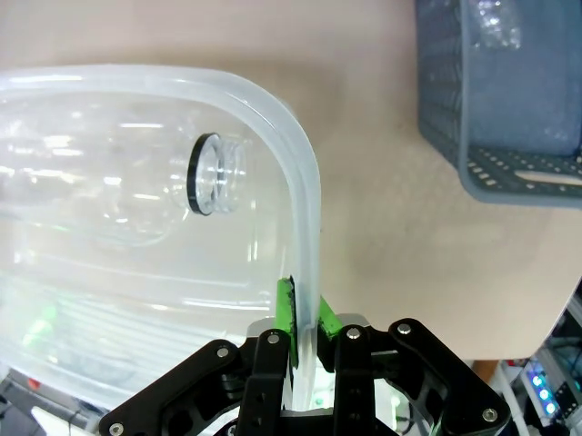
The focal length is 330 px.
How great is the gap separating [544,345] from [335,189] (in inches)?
62.88

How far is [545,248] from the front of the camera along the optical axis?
1.010 ft

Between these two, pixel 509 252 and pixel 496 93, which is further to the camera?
pixel 509 252

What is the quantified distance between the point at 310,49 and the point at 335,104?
0.053 meters

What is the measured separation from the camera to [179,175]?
25.5 centimetres

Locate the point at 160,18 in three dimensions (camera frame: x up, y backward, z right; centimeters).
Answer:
(18.9, -24.5, -12.0)

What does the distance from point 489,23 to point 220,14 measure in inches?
9.54

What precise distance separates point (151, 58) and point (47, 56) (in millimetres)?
145

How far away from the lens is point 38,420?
71.1 cm

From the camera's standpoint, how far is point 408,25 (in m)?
0.234

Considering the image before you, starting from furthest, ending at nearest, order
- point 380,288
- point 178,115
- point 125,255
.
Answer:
1. point 380,288
2. point 125,255
3. point 178,115

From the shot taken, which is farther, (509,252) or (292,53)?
(509,252)

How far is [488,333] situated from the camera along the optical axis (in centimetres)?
36.6

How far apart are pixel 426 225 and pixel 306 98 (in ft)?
0.548

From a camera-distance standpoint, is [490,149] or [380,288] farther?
[380,288]

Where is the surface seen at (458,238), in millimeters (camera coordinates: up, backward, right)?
(-14, -312, 173)

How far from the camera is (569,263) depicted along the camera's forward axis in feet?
1.028

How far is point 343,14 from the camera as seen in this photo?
0.236 metres

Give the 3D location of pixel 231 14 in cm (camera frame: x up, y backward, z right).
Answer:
(18.1, -24.3, -5.2)

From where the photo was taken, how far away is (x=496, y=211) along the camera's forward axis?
295 millimetres

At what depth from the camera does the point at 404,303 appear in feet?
1.154

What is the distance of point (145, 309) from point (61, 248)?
4.39 inches

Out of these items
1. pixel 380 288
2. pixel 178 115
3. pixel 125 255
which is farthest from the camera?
pixel 380 288
